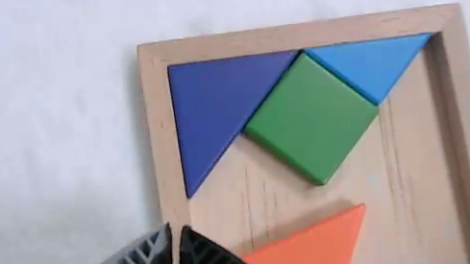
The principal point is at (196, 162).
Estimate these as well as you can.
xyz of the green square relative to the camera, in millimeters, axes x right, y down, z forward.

41, -15, 154

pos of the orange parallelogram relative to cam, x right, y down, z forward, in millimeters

39, 34, 153

